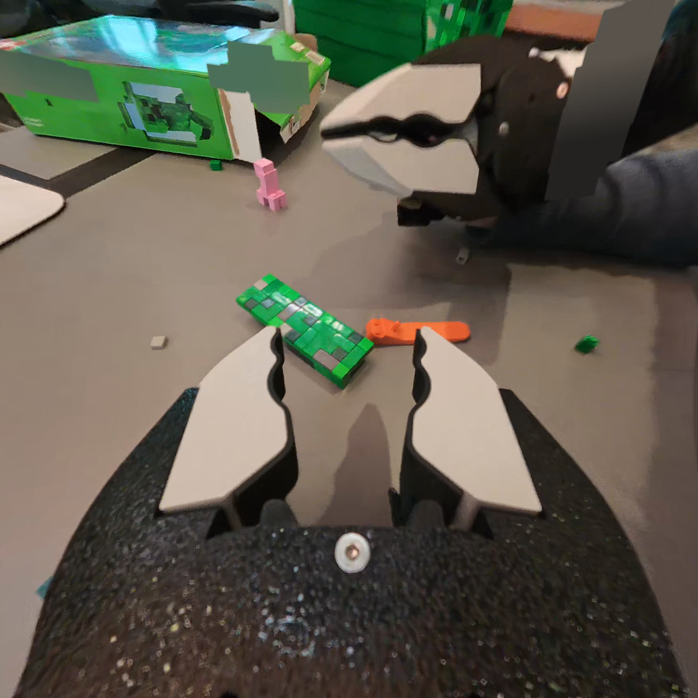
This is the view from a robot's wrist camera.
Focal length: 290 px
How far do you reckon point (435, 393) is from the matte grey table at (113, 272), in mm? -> 273 millimetres
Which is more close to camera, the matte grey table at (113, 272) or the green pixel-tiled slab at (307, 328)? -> The green pixel-tiled slab
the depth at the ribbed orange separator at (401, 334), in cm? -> 20 centimetres
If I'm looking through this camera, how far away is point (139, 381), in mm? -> 184 millimetres
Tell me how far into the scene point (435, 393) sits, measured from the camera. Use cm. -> 9 centimetres
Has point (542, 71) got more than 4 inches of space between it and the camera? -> Yep
